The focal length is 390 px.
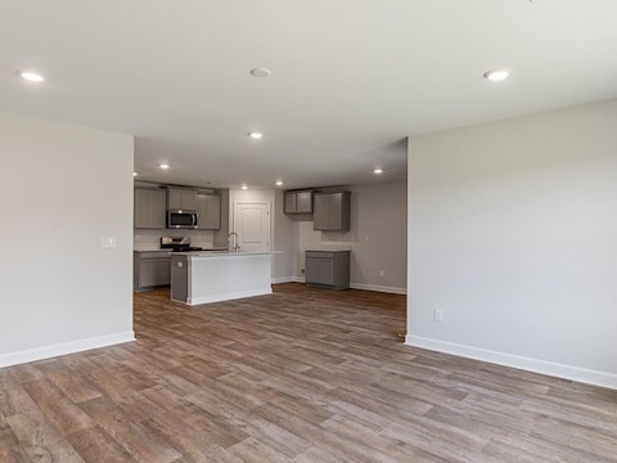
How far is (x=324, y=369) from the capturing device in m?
3.60

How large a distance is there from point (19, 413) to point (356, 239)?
23.9 feet

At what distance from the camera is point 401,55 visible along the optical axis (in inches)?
98.6

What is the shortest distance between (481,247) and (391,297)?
401 cm

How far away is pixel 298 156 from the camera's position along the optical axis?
5.70 metres

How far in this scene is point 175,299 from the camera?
7.14 metres

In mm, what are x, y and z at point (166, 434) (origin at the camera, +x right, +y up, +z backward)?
(-888, -1267, -2442)

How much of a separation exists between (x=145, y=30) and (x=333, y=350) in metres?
3.35

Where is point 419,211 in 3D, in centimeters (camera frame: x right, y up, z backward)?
(125, 22, -437)

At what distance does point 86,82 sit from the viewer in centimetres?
296

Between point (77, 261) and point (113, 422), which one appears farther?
point (77, 261)

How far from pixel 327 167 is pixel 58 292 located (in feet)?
14.1

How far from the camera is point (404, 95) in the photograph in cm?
320

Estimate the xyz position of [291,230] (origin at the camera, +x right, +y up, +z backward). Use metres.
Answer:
(-0.46, 0.02, -10.38)

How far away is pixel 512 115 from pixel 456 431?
9.23ft

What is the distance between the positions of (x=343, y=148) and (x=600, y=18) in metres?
3.28

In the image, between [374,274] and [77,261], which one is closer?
[77,261]

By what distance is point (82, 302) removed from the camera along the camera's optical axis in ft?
13.6

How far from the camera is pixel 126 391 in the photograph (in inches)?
121

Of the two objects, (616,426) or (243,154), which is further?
(243,154)

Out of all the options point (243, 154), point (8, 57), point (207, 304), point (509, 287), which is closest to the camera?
point (8, 57)

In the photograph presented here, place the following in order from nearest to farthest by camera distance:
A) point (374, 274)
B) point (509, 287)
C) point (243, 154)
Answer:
1. point (509, 287)
2. point (243, 154)
3. point (374, 274)

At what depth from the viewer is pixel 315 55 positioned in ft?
8.21
